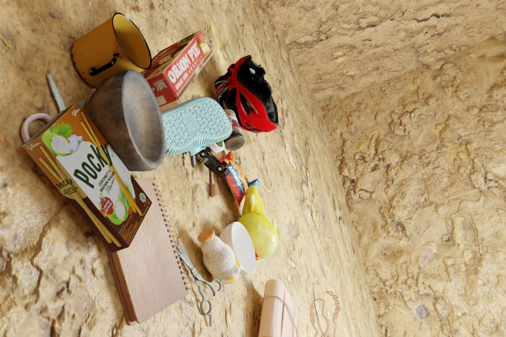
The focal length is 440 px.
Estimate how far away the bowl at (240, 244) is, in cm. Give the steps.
Edge pixels: (225, 227), (254, 271)
True size ≈ 11.5 cm
Size in pixels = sqrt((254 - 225)^2 + (271 - 227)^2) = 53 px
Distance = focal length * true size / size in pixels = 440 * 11.5 / 53 = 95.5 cm
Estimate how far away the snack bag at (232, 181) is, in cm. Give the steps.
Edge pixels: (220, 157), (241, 206)
True size ≈ 13.6 cm
Size in pixels = sqrt((241 - 220)^2 + (206 - 157)^2) = 53 px
Distance = focal length * true size / size in pixels = 440 * 13.6 / 53 = 112.9 cm
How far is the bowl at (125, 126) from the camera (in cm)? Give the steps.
Edge pixels: (102, 82), (162, 163)
True size ≈ 16.1 cm
Size in pixels = sqrt((162 - 102)^2 + (163 - 82)^2) = 101 px
Distance = focal length * true size / size in pixels = 440 * 16.1 / 101 = 70.1 cm
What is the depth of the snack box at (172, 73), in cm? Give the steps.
Edge pixels: (150, 85), (212, 52)
True size ≈ 14.0 cm
Size in pixels = sqrt((212 - 150)^2 + (85 - 52)^2) = 70 px
Distance = focal length * true size / size in pixels = 440 * 14.0 / 70 = 88.0 cm
